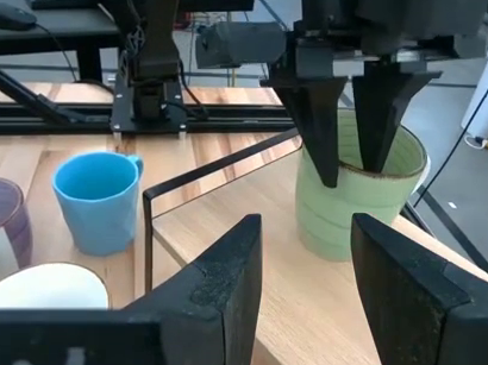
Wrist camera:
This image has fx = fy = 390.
Input: A horizontal scan of the image sees the pale green mug near (x=374, y=194) before the blue mug near (x=95, y=178). At which edge, right or left, does the scan finish?
Output: left
Input: To approach the pale green mug near (x=374, y=194) from its side facing toward the gripper, should you come in from the right or left, in the camera's view?
Output: left
Input: Which half of the photo, left or right, would you crop off to keep the blue mug near (x=95, y=178)?
Output: right
Input: Would an on-camera flash light the pale green mug near (x=374, y=194) more strongly than the blue mug near (x=95, y=178)?
Output: yes
Input: Suppose the blue mug near (x=95, y=178) and the pale green mug near (x=374, y=194) were shifted, keeping their distances from the camera, so it looked straight through both. Which would be at the back, the blue mug near (x=95, y=178) or the pale green mug near (x=374, y=194)?
Output: the blue mug
